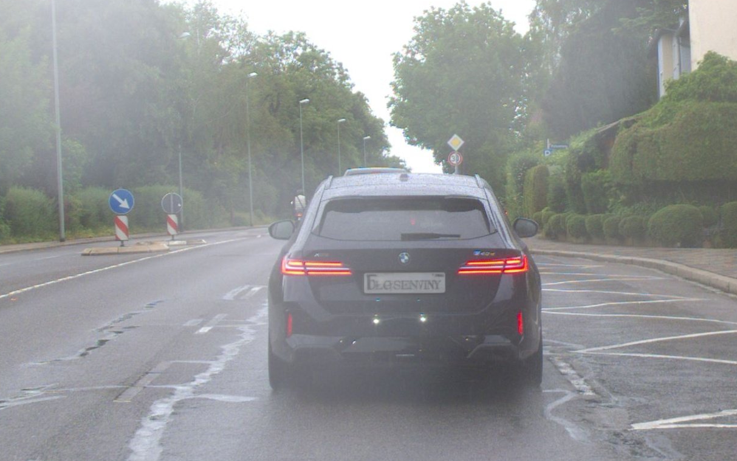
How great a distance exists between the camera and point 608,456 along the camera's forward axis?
10936mm

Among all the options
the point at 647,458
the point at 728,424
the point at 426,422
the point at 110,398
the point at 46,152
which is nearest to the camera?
the point at 647,458

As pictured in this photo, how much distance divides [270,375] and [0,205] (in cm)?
5489

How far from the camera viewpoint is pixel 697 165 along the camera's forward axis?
1656 inches

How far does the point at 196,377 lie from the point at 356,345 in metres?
3.08

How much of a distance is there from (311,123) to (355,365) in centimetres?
155

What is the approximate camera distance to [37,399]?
14.0m

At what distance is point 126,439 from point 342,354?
175 centimetres

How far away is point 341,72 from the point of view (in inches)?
519

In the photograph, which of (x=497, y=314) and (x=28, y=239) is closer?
(x=497, y=314)

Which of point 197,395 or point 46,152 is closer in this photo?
point 197,395

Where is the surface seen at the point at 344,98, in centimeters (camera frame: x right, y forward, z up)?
(-15, 1319, 83)

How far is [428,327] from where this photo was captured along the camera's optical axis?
13.2 metres

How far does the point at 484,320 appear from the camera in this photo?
13179 millimetres

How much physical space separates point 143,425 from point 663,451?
3521 millimetres

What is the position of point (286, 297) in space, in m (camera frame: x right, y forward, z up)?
(-0.52, 13.20, -0.42)

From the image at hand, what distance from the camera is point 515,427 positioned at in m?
13.1

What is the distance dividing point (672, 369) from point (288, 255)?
12.6 feet

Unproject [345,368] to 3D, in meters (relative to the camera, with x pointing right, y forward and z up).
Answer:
(-0.15, 13.16, -0.87)

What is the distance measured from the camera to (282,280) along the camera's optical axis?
1323 centimetres

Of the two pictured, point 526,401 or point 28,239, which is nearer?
point 526,401

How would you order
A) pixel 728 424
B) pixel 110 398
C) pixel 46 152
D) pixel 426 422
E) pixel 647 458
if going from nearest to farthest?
1. pixel 647 458
2. pixel 728 424
3. pixel 426 422
4. pixel 110 398
5. pixel 46 152

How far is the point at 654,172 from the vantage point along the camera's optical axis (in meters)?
43.2
